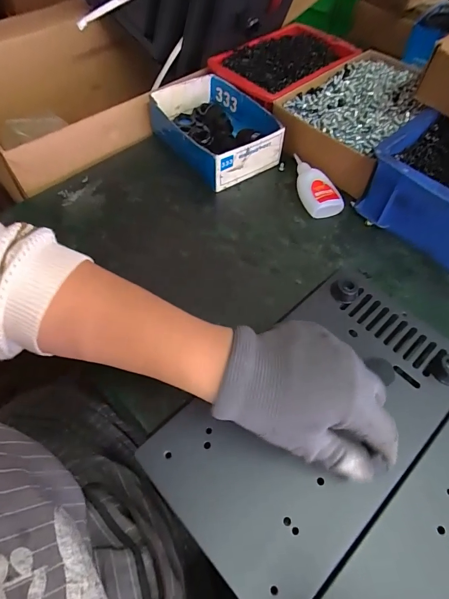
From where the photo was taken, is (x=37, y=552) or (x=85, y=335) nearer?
(x=37, y=552)

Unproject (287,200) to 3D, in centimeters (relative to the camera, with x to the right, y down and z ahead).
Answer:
(7.8, -12.2, 44.1)

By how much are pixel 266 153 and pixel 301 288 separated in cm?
18.7

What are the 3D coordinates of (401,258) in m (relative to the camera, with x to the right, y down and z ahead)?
(0.197, -0.045, 0.397)

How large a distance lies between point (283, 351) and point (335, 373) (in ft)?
0.114

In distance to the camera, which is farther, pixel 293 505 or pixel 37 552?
pixel 293 505

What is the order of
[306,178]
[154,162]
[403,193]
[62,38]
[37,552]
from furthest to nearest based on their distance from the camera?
1. [62,38]
2. [154,162]
3. [306,178]
4. [403,193]
5. [37,552]

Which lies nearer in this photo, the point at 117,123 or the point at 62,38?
the point at 117,123

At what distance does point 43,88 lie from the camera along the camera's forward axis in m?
0.705

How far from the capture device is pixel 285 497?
0.853ft

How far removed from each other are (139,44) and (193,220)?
0.368m

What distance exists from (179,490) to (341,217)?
33.9cm

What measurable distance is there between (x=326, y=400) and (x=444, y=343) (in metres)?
0.179

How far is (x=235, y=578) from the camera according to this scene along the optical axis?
0.236 m

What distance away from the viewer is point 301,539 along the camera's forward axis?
24.5 centimetres

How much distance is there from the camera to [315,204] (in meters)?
0.408

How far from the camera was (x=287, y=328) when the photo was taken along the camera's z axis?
249mm

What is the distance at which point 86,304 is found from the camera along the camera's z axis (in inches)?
9.69

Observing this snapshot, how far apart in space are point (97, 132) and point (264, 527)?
0.472m

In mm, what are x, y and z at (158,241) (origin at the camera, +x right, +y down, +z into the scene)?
(-75, -65, 407)

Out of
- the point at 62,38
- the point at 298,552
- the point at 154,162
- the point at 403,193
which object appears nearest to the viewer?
the point at 298,552

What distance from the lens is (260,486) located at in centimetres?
26.4

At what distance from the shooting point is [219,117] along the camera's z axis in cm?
47.2
